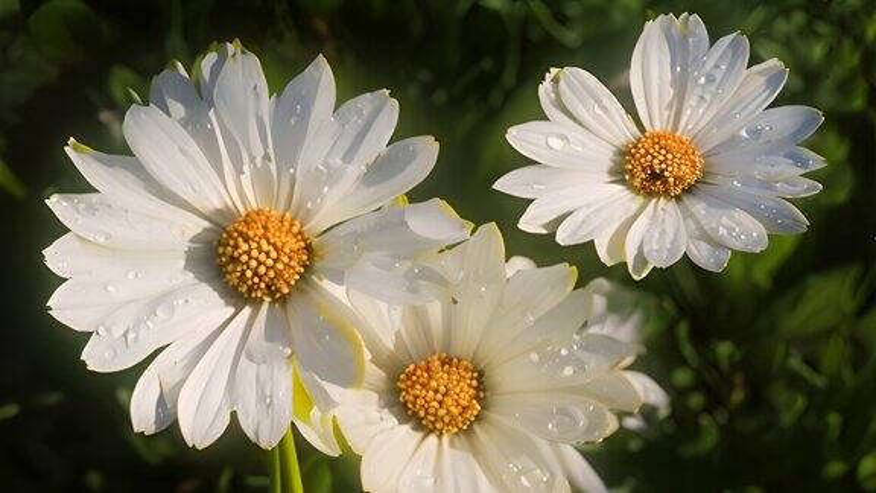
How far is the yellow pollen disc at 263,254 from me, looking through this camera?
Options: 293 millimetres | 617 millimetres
293 millimetres
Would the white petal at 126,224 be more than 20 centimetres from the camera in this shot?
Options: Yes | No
Yes
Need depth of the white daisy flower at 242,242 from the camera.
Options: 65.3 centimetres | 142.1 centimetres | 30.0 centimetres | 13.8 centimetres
30.0 centimetres
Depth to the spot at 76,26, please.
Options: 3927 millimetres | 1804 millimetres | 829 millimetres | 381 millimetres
381 millimetres
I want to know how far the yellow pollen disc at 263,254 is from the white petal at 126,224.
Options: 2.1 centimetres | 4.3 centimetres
2.1 centimetres
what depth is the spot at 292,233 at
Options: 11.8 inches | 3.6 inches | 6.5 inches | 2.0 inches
11.8 inches
